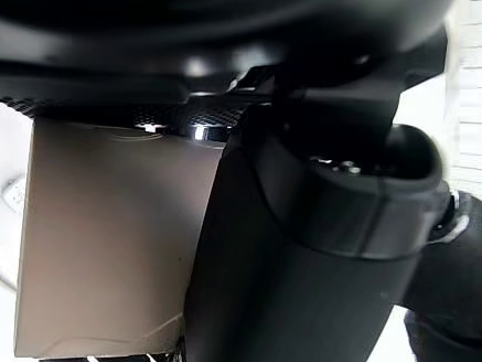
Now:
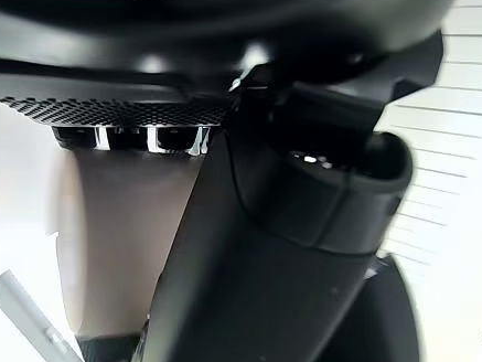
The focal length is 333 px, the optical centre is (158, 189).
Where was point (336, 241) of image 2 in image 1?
on the gripper
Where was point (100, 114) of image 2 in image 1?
on the gripper
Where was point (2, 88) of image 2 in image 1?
on the gripper
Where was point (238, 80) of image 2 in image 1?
on the gripper
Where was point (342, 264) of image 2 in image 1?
on the gripper
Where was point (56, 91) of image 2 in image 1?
on the gripper
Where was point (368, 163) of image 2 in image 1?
on the gripper
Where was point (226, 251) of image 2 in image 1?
on the gripper
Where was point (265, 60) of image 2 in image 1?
on the gripper
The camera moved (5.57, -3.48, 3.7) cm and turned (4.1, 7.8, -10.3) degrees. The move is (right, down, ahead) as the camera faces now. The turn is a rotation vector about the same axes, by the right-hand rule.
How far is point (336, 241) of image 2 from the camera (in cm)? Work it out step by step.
Same point in image 1: it moves with the camera, so can't triangulate
Estimated depth ≈ 6.5 cm
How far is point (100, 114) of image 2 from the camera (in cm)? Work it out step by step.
Same point in image 1: it moves with the camera, so can't triangulate
Estimated depth ≈ 8.9 cm
